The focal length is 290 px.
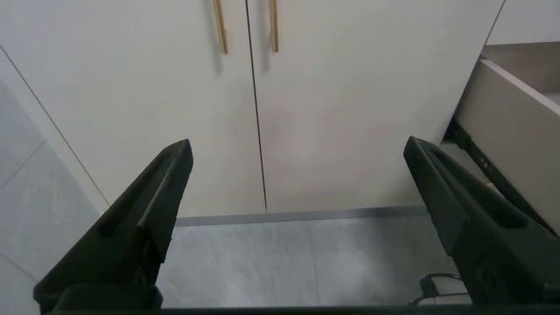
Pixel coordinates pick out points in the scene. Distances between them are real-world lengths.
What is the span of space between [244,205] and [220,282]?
213mm

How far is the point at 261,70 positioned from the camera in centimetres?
49.3

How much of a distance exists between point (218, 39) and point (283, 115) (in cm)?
18.3

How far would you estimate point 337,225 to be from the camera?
33.87 inches

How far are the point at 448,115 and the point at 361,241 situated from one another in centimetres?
41.8

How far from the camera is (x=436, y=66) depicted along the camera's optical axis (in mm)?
504

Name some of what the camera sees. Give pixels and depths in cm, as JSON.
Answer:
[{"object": "cabinet doors", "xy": [350, 105], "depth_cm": 55.0}]

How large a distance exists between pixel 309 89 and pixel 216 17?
0.661 ft

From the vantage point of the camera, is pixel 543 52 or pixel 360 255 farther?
pixel 360 255

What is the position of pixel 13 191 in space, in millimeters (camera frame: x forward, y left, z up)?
(482, 455, -50)

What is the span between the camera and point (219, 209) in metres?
0.738

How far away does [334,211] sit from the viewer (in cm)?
85.7

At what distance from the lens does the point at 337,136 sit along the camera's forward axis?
0.602 meters

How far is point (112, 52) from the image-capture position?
0.450m

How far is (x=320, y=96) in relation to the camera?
0.535 m

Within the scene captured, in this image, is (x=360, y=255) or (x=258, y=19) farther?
(x=360, y=255)

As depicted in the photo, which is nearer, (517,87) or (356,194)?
(517,87)

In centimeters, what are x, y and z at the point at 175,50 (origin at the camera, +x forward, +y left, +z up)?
(45.6, 16.7, 18.0)
